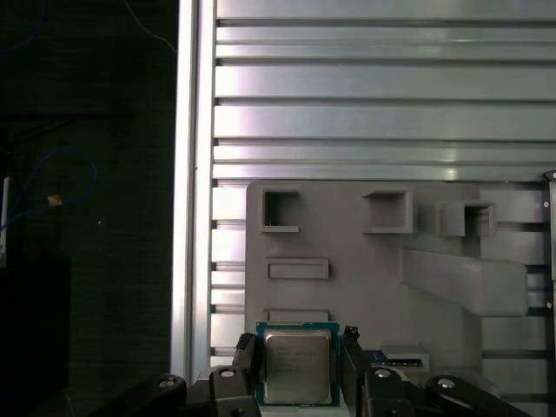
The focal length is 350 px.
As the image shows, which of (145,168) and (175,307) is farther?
(145,168)

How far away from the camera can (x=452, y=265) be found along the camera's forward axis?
8.44 inches

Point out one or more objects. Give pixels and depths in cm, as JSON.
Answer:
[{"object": "cpu", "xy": [300, 369], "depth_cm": 15.0}]

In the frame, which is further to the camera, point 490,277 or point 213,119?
point 213,119

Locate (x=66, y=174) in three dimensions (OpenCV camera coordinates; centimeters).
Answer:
(-75.1, -13.9, 121.8)

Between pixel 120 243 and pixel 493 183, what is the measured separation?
116.0 centimetres

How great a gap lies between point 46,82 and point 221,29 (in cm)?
122.5

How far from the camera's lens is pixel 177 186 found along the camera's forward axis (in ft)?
1.089

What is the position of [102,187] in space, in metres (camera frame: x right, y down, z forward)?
(-0.618, -0.092, 1.212)

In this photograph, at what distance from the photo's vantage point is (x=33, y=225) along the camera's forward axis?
3.957 ft

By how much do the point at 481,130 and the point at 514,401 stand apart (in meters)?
0.259

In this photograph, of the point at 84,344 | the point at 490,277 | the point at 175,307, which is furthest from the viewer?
the point at 84,344

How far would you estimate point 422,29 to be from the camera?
0.335 metres

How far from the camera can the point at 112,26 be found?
4.055ft

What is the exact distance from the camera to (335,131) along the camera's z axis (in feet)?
1.090

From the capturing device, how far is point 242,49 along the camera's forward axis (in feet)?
1.111

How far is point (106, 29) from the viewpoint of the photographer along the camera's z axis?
4.057 ft

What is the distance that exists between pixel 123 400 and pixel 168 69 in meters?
1.304
